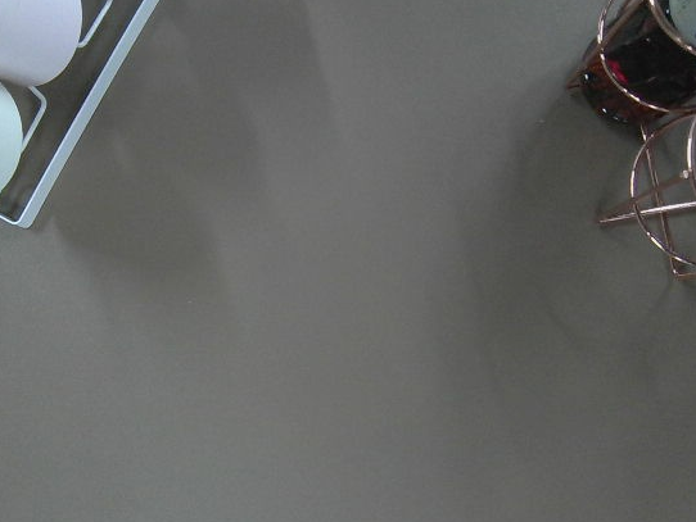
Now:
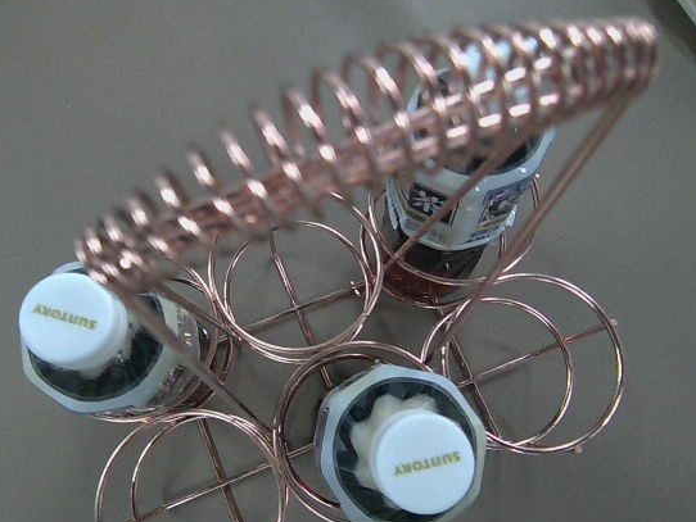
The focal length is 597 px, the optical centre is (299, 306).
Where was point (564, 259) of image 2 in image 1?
out of view
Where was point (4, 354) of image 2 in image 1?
[444, 45]
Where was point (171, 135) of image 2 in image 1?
out of view
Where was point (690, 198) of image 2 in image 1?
out of view
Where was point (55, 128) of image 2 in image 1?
out of view
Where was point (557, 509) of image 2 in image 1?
out of view
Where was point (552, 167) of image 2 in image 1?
out of view
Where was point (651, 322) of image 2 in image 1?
out of view
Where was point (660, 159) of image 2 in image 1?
out of view
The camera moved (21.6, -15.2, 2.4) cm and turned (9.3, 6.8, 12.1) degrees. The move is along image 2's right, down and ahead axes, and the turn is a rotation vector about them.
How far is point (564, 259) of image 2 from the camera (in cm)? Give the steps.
In image 1: out of view, so can't triangulate
Estimated depth ≈ 41.5 cm
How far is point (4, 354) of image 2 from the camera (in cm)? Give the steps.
In image 1: (444, 45)
Lens distortion: small
Without the rotation = (444, 45) rotated by (-9.3, -6.8, -12.1) degrees = (322, 141)
Disparity in x = 322 − 4 = 318 px
Pixels from centre = 322 − 299 = 23 px
Depth = (focal length × move right − pixels from centre × move ahead) ÷ disparity = (597 × 21.6 − 23 × 2.4) ÷ 318 = (12895.2 − 55.2) ÷ 318 = 12840 ÷ 318 = 40.4 cm
